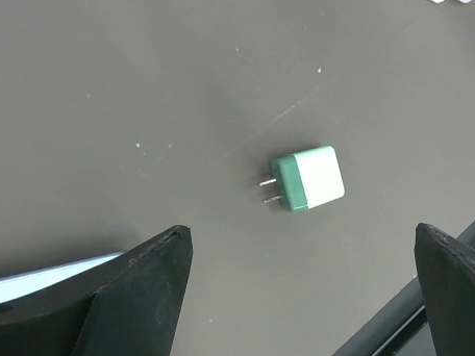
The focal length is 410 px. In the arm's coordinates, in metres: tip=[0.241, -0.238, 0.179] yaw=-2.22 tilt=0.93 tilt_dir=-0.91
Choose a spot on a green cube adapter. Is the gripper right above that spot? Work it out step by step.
Green cube adapter: at (306, 179)
Going straight down, the gripper lands at: (235, 212)
Offset right in the picture: about 0.048 m
Offset up in the picture: about 0.025 m
Picture right, in the arm's axes = (cos(yaw), sin(yaw)) = (cos(-2.22), sin(-2.22)) = (-0.605, -0.797)
Picture up, in the arm's axes = (-sin(yaw), cos(yaw)) = (0.797, -0.605)
Move = offset right * picture right + offset up * picture up = 0.048 * (-0.605, -0.797) + 0.025 * (0.797, -0.605) = (-0.009, -0.053) m
Goal = tip + move = (0.241, -0.238) + (-0.009, -0.053) = (0.232, -0.291) m
Distance to move = sqrt((-0.009)^2 + (-0.053)^2) = 0.054 m
Lined up (within 0.02 m)? 0.054 >= 0.02, so no
